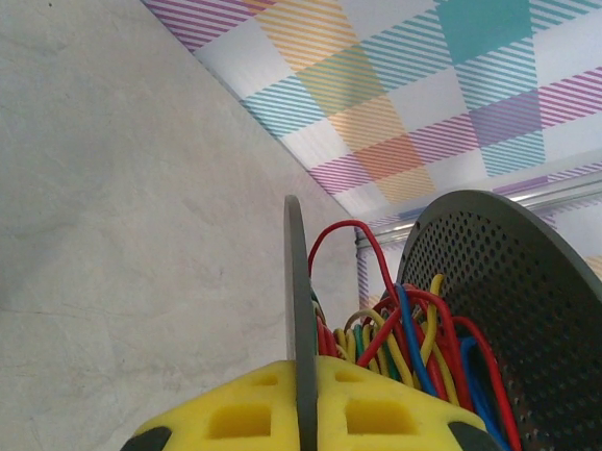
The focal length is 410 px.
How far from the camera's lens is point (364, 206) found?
2.543 ft

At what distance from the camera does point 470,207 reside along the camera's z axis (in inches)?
5.66

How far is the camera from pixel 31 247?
0.844 ft

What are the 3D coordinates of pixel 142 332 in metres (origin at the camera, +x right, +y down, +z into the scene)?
(-0.122, 0.082, 0.313)

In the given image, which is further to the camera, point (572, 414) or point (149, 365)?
point (149, 365)

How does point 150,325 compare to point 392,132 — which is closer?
point 150,325

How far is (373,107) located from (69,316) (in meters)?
0.443

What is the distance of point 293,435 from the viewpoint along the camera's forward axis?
61mm

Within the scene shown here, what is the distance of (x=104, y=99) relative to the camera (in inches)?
13.25

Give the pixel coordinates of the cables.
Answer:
(416, 333)

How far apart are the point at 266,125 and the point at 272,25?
0.155 metres

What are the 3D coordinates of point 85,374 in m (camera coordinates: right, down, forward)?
(-0.141, 0.098, 0.267)

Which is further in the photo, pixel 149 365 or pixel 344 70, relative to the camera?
pixel 344 70

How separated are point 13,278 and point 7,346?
0.039 m

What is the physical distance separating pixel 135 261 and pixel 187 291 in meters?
0.060

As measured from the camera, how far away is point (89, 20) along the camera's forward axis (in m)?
0.343

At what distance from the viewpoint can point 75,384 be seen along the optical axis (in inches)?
10.24

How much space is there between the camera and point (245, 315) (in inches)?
16.96
